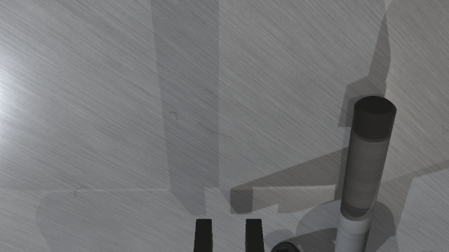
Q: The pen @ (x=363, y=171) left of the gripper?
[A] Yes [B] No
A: B
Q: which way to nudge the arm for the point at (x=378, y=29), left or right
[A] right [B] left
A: A
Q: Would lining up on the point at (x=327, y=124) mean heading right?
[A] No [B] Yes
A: B
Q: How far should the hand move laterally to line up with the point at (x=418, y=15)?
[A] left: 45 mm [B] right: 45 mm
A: B
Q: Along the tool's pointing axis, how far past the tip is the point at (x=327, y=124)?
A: 8 mm.
